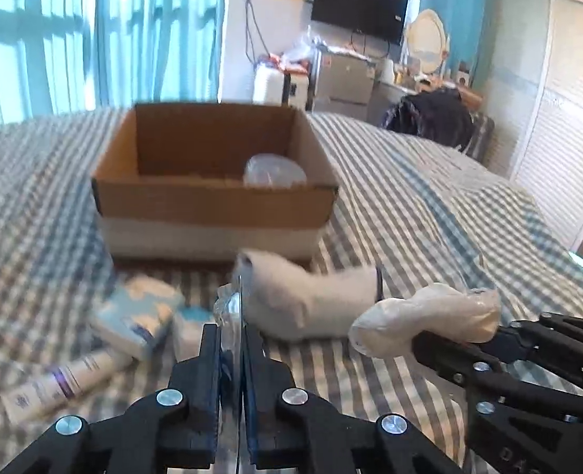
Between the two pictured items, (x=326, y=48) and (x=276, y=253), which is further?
(x=326, y=48)

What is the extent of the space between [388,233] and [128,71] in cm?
225.5

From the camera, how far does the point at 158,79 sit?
6.609 feet

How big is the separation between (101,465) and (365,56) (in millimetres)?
2577

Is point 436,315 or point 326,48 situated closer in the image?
point 436,315

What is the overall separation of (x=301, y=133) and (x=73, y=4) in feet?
6.350

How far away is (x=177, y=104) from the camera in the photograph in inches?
14.68

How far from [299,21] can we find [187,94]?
3.223 feet

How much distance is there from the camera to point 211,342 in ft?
0.339

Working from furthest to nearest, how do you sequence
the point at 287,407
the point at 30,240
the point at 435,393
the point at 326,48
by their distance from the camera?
the point at 326,48, the point at 30,240, the point at 435,393, the point at 287,407

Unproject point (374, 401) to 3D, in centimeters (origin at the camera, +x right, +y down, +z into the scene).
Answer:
(7.1, 12.6, 22.7)

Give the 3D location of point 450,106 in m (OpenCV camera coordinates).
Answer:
(0.765, -0.597, 1.291)

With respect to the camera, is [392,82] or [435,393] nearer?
[435,393]

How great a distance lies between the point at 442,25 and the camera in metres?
1.999

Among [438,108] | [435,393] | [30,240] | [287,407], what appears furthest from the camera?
[438,108]

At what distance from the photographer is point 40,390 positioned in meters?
0.164

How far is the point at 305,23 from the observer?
6.269ft

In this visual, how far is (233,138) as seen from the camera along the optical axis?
1.390 ft

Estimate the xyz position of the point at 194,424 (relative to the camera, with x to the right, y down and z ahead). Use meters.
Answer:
(-0.023, 0.047, 0.069)

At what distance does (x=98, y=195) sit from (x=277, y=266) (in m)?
0.161

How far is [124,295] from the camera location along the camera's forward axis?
0.240m

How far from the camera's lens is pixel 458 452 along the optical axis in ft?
0.606

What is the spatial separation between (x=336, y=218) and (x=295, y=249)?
0.334 ft
